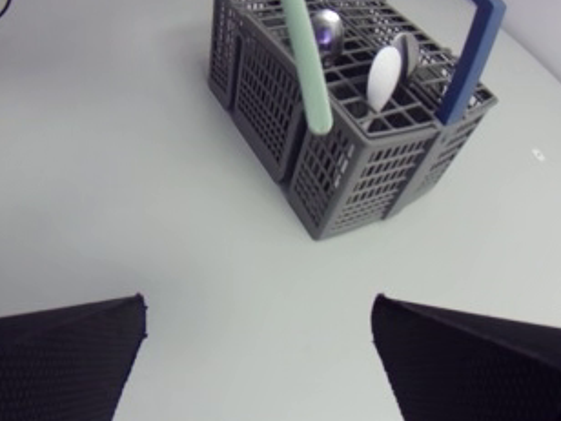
point <541, 161> observed depth: 45.3 centimetres
spatial distance point <102, 31> to point <124, 367>: 47.6 centimetres
lens-to-point <212, 272> distance: 29.5 centimetres
